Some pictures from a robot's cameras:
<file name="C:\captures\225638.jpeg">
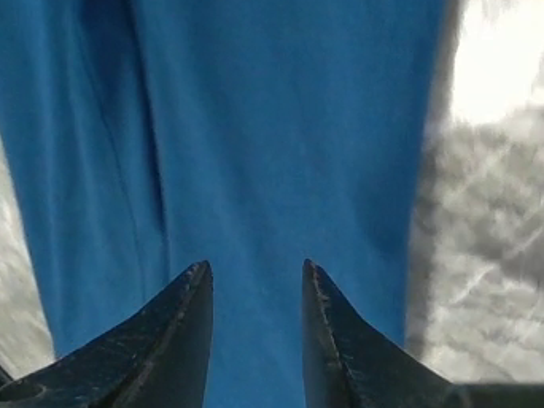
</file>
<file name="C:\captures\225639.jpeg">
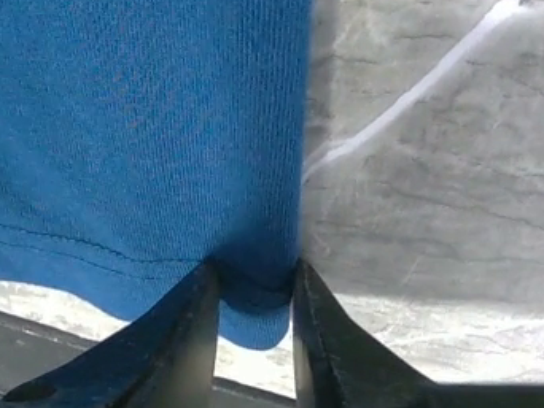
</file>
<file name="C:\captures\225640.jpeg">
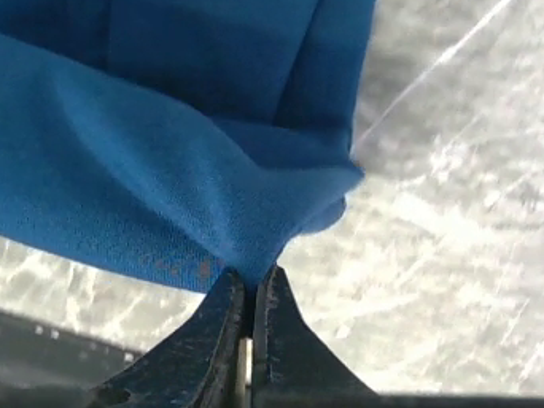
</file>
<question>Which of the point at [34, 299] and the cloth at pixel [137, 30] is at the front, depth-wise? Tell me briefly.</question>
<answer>The cloth at pixel [137, 30], it seems.</answer>
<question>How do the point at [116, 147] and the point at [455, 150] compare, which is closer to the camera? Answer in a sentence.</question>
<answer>I'd say the point at [116, 147].</answer>
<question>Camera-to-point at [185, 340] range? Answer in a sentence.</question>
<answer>It's about 9.7 cm away.</answer>
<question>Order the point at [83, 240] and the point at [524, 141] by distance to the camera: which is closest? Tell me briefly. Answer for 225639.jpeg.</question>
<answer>Going with the point at [524, 141].</answer>
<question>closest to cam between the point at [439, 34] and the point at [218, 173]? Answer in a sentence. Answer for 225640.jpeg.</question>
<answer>That's the point at [218, 173].</answer>
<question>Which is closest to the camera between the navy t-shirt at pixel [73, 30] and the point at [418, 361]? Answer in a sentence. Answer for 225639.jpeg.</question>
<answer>The navy t-shirt at pixel [73, 30] is nearer.</answer>
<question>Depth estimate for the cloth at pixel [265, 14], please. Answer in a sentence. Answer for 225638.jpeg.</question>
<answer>I'd estimate 16.7 cm.</answer>
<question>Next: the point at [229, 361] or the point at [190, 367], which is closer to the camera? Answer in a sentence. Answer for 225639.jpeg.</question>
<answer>It's the point at [190, 367].</answer>
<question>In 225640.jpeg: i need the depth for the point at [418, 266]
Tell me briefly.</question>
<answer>Somewhere near 34.7 cm.</answer>
